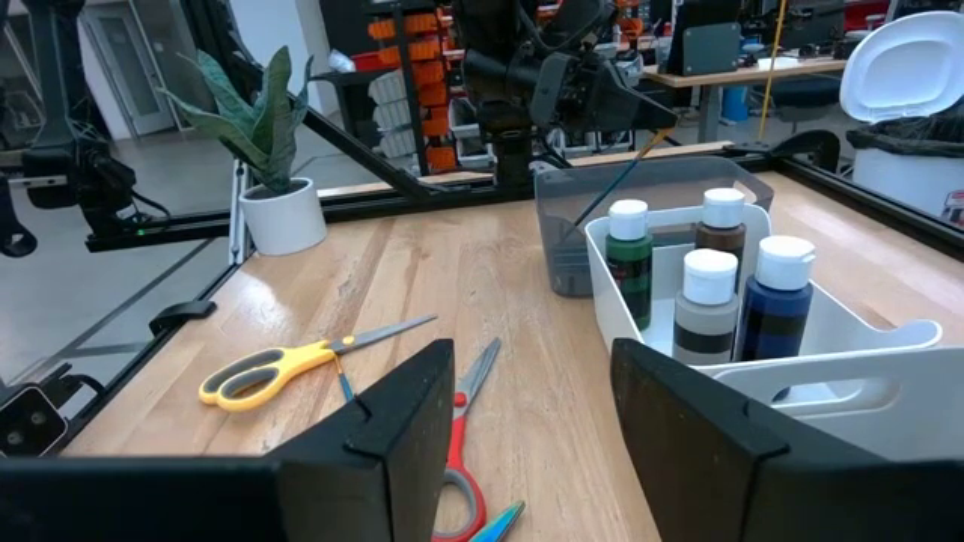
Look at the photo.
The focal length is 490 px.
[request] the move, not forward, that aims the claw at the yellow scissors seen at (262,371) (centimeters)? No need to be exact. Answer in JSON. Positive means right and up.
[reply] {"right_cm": -18, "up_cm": -15}
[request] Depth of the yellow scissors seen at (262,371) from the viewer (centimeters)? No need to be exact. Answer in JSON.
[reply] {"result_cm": 38}
